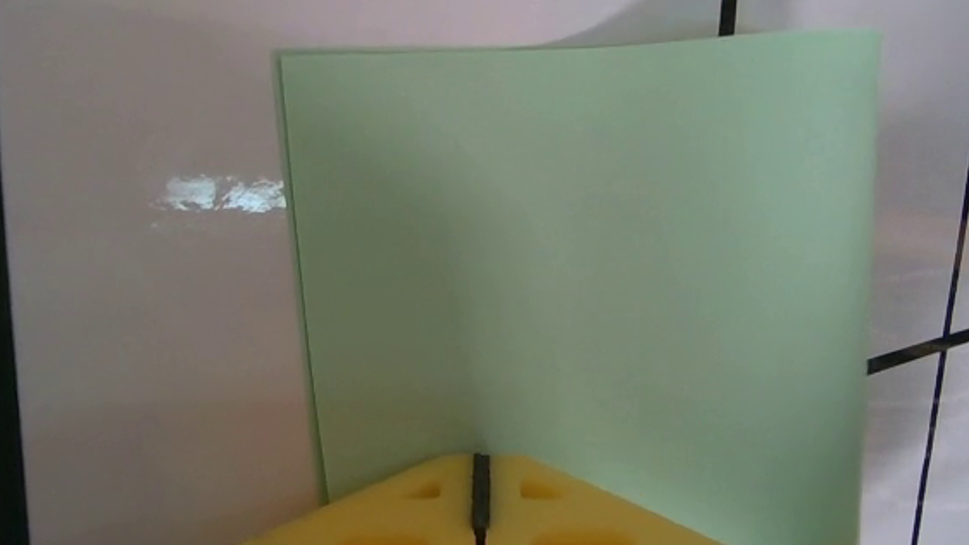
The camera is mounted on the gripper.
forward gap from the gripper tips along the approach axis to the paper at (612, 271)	2 cm.
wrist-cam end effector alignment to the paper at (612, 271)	2 cm right, 2 cm up.
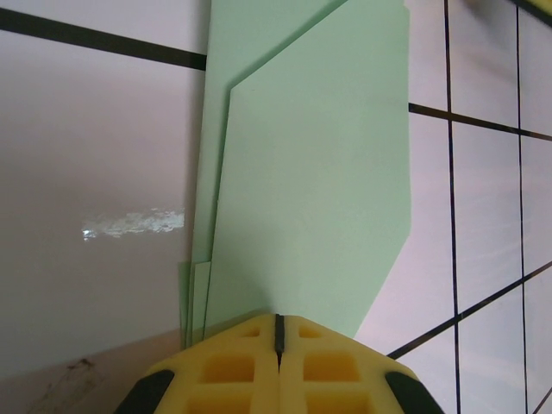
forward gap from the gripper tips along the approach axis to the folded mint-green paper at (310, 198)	3 cm.
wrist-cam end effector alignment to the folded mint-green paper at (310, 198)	1 cm right, 3 cm up.
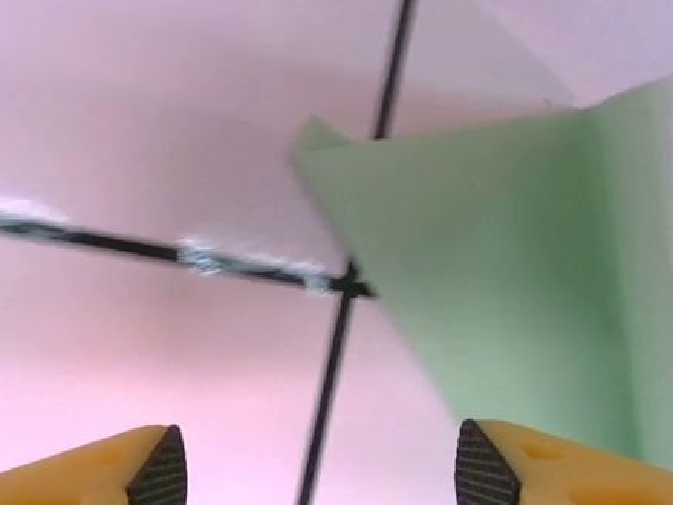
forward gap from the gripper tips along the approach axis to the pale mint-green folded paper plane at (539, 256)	7 cm.
